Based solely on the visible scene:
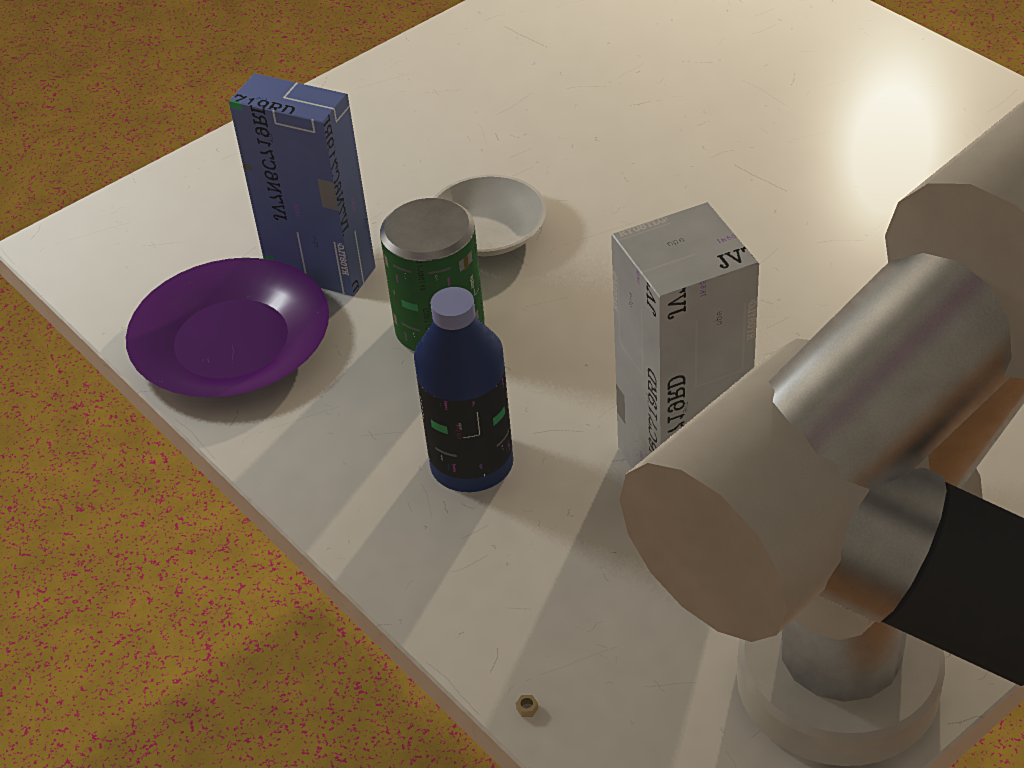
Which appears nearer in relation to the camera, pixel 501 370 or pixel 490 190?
pixel 501 370

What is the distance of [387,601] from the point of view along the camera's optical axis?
1.21 m

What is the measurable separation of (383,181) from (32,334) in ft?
4.19

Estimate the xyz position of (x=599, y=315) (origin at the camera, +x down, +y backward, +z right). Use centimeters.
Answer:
(-5.6, -140.7, 7.2)

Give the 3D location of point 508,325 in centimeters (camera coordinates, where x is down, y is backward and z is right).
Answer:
(-4.8, -140.6, -0.3)

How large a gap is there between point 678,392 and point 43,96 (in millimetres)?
2232

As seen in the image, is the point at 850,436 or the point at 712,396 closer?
the point at 850,436

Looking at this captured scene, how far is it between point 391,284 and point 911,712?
524mm

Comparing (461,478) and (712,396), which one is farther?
(461,478)

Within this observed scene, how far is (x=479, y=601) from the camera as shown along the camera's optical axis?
3.958ft

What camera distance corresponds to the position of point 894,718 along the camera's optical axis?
1.08 m

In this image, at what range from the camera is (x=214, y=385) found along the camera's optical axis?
136.2cm

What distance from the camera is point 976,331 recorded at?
2.497 ft

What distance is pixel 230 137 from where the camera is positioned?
63.57 inches

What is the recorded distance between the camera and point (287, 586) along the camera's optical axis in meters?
2.27

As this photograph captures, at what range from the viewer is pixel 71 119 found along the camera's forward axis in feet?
10.03

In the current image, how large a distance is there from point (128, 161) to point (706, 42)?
5.060 ft
